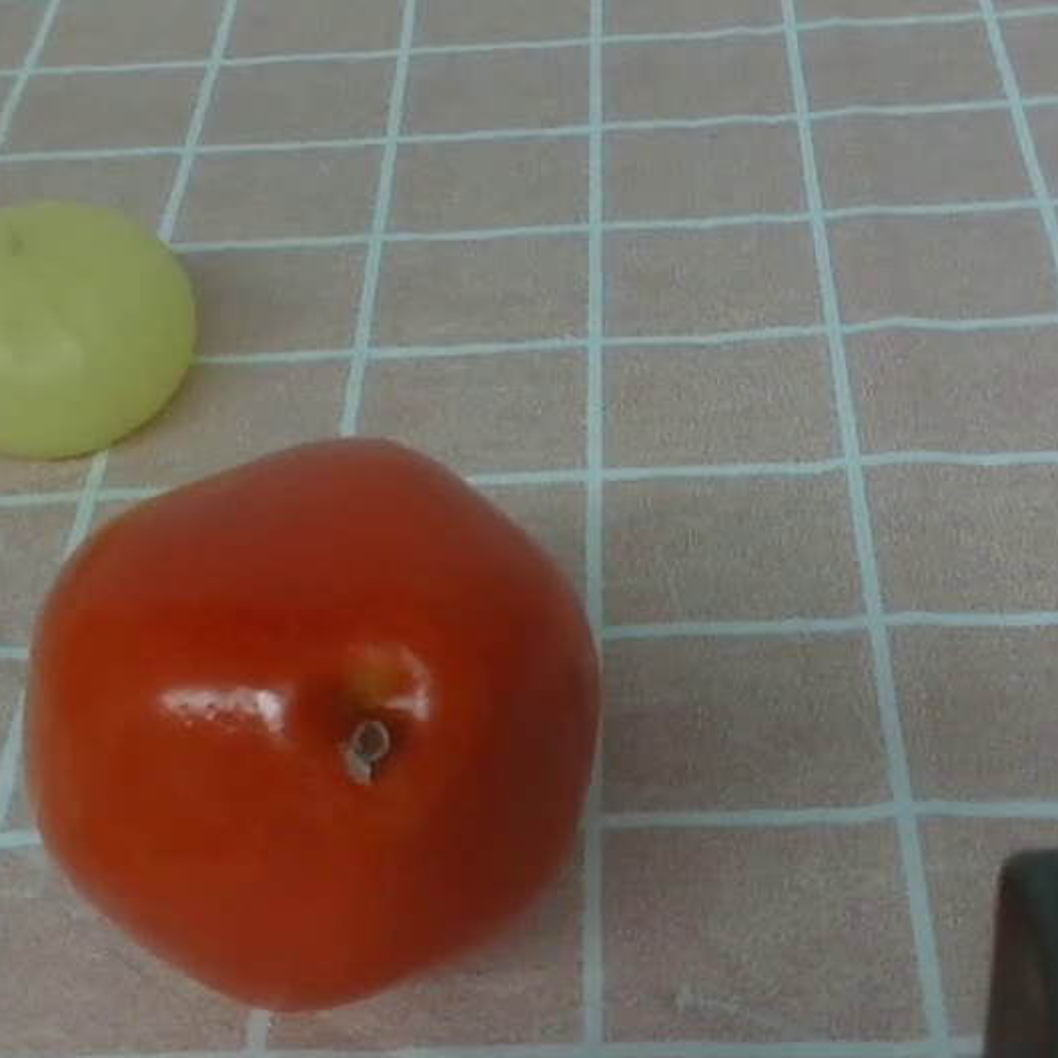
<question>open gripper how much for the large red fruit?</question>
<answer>7.7 cm.</answer>
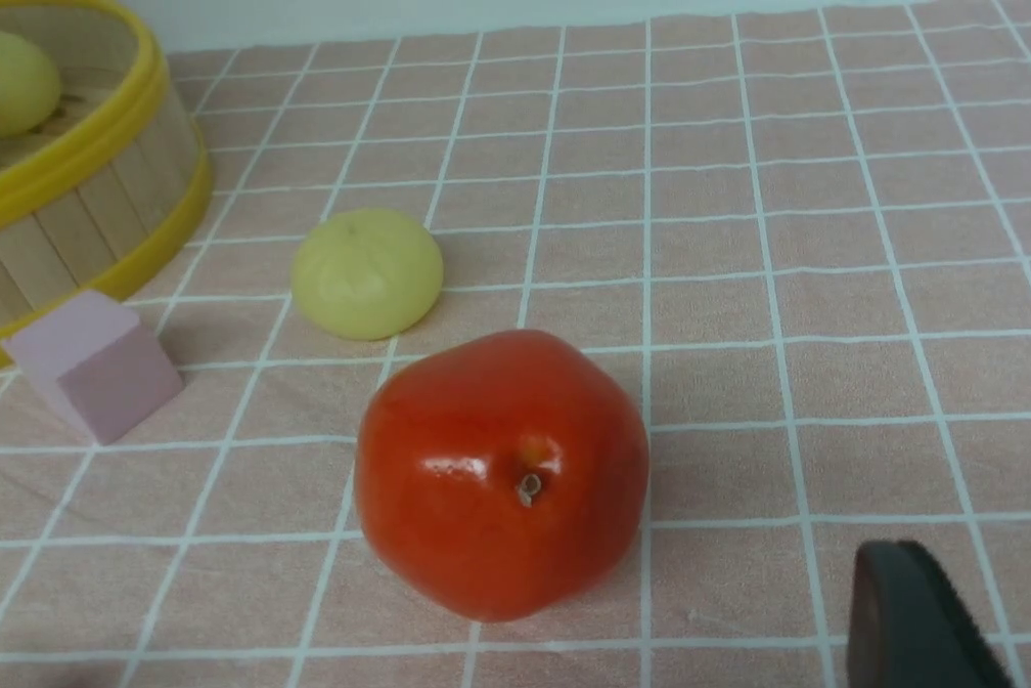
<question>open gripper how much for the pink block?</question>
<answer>4.0 cm.</answer>
